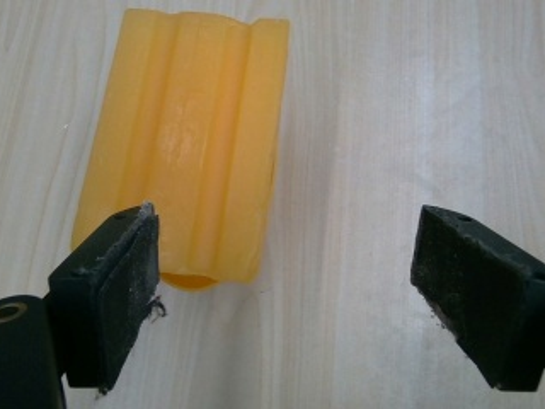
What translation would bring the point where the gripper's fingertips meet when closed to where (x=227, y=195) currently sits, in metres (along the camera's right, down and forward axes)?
(-0.021, -0.011, 0.022)

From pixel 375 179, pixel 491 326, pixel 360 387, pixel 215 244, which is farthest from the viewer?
pixel 375 179

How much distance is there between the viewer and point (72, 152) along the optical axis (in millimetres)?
229

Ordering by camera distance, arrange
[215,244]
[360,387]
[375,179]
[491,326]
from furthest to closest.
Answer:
[375,179], [360,387], [215,244], [491,326]

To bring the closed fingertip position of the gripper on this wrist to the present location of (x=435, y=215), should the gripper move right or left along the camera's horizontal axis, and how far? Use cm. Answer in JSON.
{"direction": "right", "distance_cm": 3.5}

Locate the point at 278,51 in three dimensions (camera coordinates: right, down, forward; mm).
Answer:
(2, -60, 146)

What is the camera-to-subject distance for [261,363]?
203 mm

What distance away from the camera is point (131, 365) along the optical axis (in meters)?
0.202

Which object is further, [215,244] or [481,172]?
[481,172]

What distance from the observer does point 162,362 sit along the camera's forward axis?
0.665ft

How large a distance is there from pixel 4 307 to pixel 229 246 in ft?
0.254

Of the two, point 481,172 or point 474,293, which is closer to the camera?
point 474,293

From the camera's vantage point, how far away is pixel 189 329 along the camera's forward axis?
207 millimetres

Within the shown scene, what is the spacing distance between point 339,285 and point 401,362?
0.051 meters

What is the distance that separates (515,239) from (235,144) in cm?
17.6

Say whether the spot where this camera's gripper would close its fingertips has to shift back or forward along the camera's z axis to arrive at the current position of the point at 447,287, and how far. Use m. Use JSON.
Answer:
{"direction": "back", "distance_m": 0.027}

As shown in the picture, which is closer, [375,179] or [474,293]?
[474,293]

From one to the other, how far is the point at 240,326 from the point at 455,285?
0.477 feet

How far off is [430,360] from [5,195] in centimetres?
27.0

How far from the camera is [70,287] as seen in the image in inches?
2.44

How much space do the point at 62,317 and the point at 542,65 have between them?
29.3 centimetres

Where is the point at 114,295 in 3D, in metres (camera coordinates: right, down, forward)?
(-0.030, 0.018, 0.070)

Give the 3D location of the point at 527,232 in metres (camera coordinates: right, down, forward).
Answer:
(0.146, 0.016, 0.218)

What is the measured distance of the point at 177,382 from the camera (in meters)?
0.201

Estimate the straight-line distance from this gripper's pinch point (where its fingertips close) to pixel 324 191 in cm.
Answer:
11.4

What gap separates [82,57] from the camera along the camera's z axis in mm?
243

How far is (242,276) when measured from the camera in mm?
133
